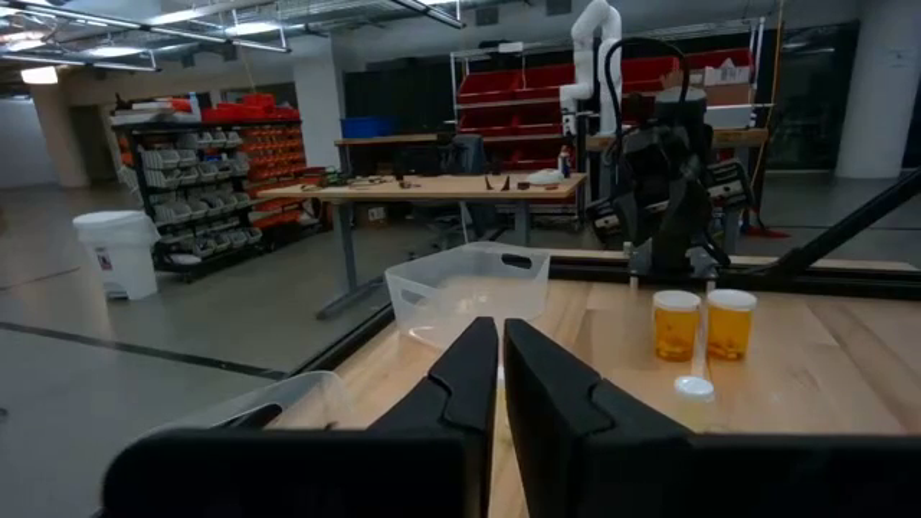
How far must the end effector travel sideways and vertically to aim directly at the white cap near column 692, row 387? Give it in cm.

right by 21.2 cm / down by 21.2 cm

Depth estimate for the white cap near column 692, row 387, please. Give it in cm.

45.1 cm

